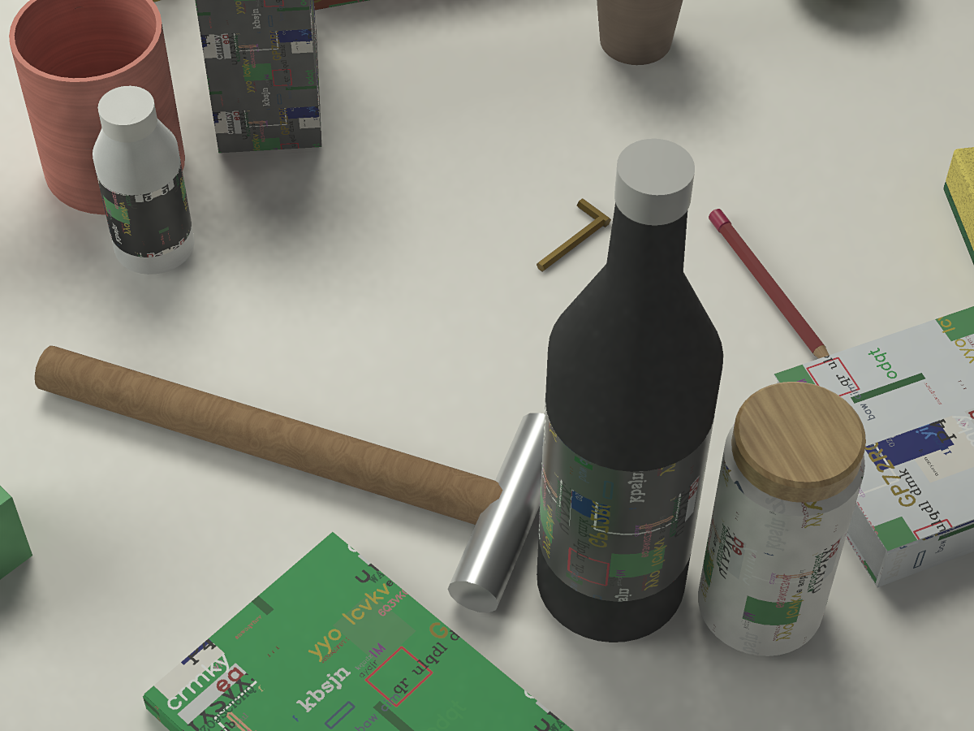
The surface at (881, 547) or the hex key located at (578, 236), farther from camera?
The hex key located at (578, 236) is deeper.

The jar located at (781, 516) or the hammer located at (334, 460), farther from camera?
The hammer is deeper.

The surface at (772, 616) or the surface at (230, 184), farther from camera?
The surface at (230, 184) is deeper.

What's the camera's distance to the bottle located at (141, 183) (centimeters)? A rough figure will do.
102 centimetres, roughly.

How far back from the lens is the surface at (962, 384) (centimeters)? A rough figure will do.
99 centimetres or so.

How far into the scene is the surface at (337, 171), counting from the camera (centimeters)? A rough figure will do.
I'd say 113 centimetres.

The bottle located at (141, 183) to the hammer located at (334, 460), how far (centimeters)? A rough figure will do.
Around 19 centimetres, point to point.

